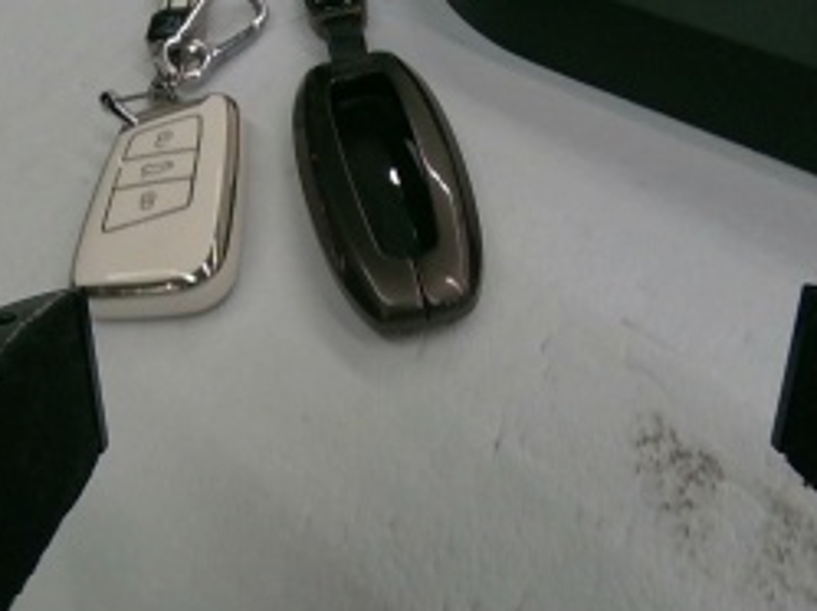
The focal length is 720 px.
Which side edge of the image does the white key fob located at (159, 238) fail to be nearer to than the dark grey key fob located at (382, 172), right or left? Return JSON.
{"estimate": "right"}
Suppose the dark grey key fob located at (382, 172) and the white key fob located at (159, 238) trade spots. Would the dark grey key fob located at (382, 172) then be the one farther right in the image? Return JSON.
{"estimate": "no"}
